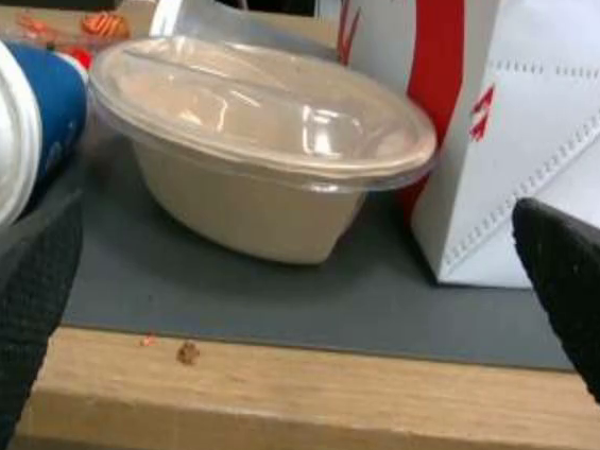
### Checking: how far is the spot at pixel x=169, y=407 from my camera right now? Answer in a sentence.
From the viewpoint of this photo, the spot at pixel x=169, y=407 is 21.5 centimetres away.

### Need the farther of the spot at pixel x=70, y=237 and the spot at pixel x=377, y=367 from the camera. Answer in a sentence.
For the spot at pixel x=70, y=237 versus the spot at pixel x=377, y=367, the deeper object is the spot at pixel x=377, y=367.

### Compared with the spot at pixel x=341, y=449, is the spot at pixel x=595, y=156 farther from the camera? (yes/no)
Yes.

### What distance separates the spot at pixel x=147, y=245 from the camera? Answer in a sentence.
Looking through the camera, the spot at pixel x=147, y=245 is about 29.6 centimetres away.

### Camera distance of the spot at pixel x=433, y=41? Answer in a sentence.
The camera is separated from the spot at pixel x=433, y=41 by 29.7 centimetres.

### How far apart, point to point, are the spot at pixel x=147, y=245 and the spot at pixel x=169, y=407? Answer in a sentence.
The real-world distance between the spot at pixel x=147, y=245 and the spot at pixel x=169, y=407 is approximately 10.1 centimetres.

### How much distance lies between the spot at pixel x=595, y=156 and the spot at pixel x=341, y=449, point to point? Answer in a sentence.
The Euclidean distance from the spot at pixel x=595, y=156 to the spot at pixel x=341, y=449 measures 18.0 centimetres.

